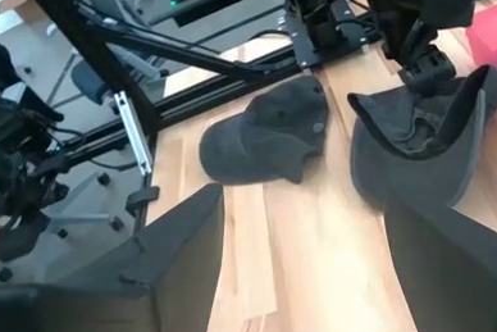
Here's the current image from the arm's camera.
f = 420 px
Which edge of the image, right or left, is the gripper closer to than the dark grey hat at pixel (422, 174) is? Answer: left
Suppose a sheet of paper hides the photo's left half. Would most of the dark grey hat be hidden? Answer: no
